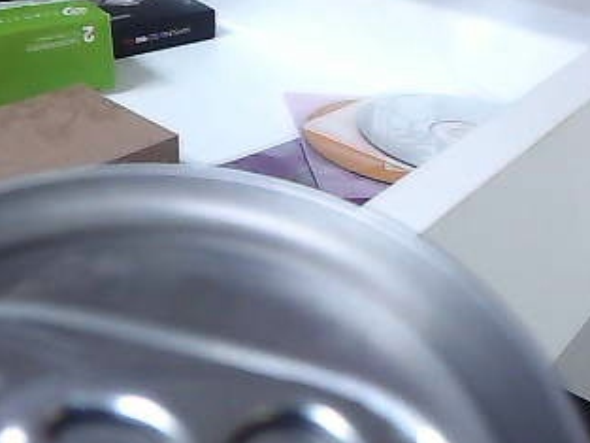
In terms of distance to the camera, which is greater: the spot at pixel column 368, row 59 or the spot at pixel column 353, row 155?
The spot at pixel column 368, row 59 is farther.
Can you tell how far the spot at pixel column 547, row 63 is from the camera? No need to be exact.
Approximately 513 millimetres.
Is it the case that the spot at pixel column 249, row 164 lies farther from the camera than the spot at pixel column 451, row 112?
no
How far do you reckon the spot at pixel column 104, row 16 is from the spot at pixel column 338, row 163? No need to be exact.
That's roughly 173 millimetres.
